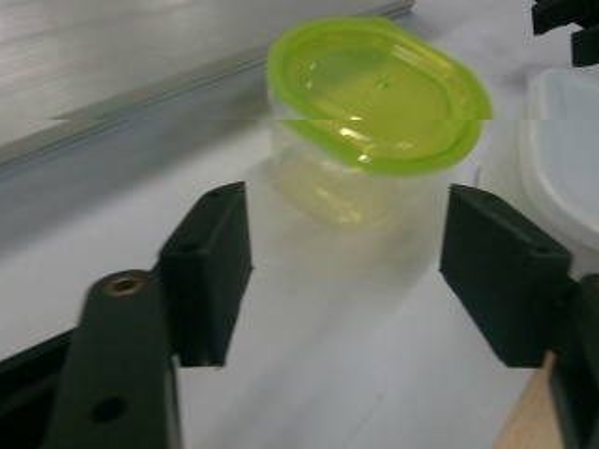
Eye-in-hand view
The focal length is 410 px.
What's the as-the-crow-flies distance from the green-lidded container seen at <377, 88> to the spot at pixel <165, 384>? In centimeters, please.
16.5 cm
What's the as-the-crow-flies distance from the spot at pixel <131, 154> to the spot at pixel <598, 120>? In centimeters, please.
24.0 cm
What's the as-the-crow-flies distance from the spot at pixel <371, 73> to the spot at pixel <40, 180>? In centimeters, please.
16.5 cm
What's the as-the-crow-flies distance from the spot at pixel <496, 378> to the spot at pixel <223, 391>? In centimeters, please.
12.0 cm
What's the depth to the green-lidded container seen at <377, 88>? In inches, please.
7.4 in
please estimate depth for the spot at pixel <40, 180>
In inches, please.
7.7 in
